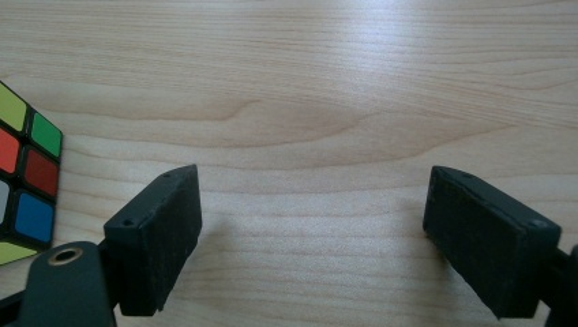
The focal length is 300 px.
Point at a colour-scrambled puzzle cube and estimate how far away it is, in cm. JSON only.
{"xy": [30, 138], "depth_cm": 11.1}
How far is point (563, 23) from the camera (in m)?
0.150
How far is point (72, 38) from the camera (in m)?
0.170
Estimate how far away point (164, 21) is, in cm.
17.3
